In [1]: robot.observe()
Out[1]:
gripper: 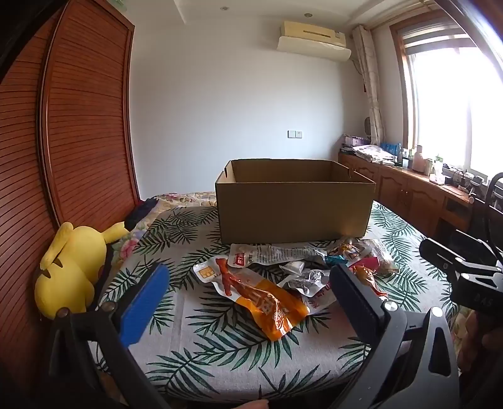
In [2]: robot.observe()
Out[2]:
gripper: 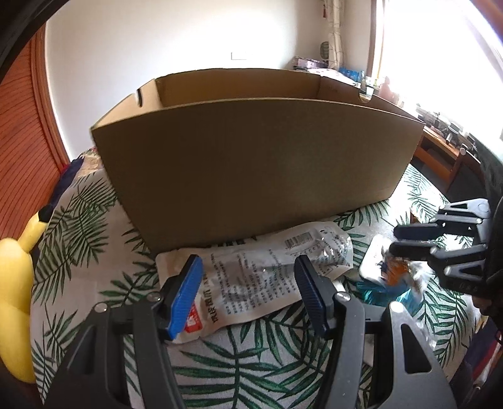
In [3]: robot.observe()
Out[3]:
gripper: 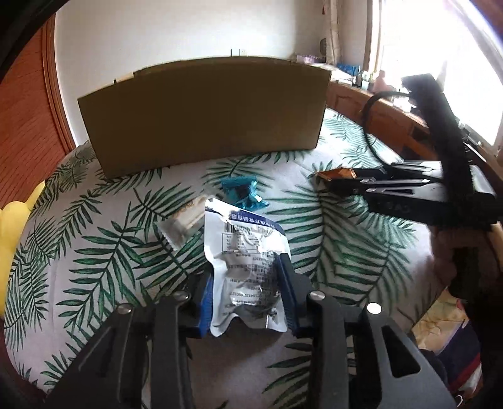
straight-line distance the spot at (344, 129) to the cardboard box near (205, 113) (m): 0.30
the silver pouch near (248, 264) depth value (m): 0.11
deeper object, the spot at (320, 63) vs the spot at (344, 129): spot at (320, 63)
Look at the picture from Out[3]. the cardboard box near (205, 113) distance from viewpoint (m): 0.19
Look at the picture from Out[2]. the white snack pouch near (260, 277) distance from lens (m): 0.14
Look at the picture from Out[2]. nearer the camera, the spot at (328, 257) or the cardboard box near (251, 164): cardboard box near (251, 164)
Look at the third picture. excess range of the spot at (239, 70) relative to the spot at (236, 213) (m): 0.04
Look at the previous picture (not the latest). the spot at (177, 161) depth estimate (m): 0.10
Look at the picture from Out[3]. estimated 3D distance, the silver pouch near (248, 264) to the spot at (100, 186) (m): 0.23
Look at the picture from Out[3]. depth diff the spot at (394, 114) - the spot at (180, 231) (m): 0.73
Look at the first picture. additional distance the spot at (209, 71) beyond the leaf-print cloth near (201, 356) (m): 1.55
